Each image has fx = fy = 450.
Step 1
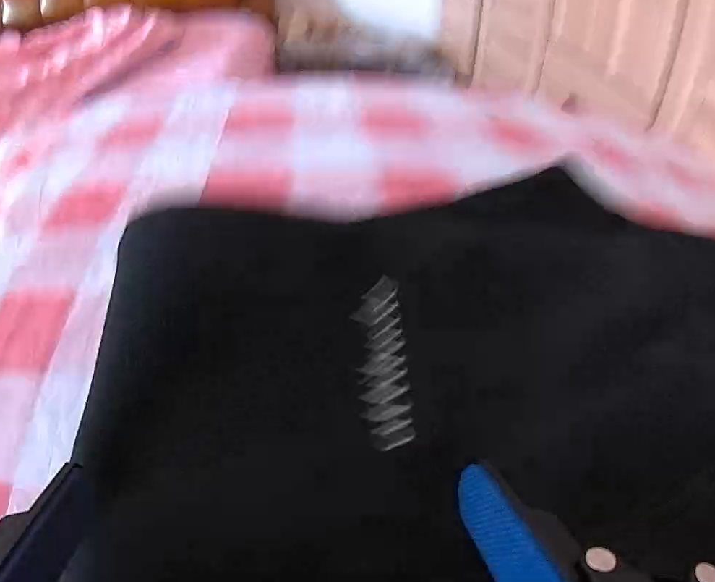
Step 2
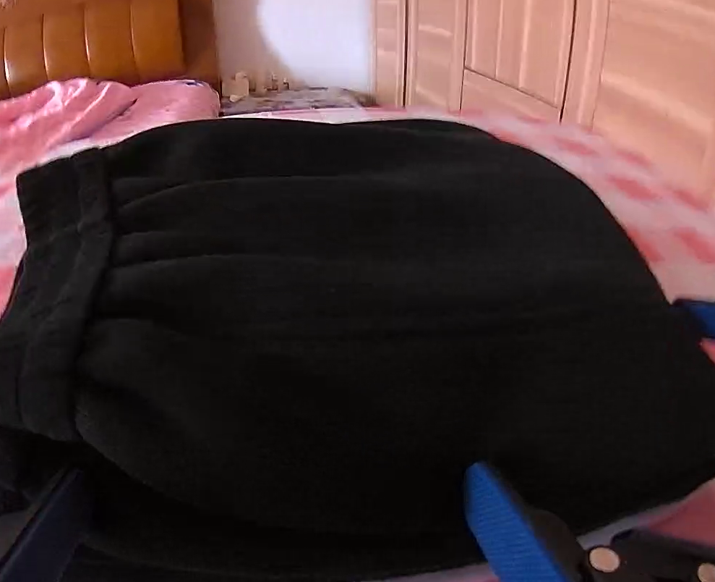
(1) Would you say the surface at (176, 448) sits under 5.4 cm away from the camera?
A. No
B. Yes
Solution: A.
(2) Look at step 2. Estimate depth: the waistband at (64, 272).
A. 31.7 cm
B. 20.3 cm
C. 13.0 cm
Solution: C.
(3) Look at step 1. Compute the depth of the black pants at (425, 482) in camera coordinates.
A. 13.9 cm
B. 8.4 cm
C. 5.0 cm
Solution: A.
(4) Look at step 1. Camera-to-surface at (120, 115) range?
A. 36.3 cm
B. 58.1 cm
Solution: A.
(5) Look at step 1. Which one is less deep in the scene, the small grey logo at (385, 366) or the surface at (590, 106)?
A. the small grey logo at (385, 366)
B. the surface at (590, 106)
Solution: A.
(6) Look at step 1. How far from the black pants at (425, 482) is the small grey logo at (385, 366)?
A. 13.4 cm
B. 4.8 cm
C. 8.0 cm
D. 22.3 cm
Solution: B.
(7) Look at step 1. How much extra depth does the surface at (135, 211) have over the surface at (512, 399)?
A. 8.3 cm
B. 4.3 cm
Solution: A.
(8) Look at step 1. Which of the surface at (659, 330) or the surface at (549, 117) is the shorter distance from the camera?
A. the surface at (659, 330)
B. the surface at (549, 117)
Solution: A.
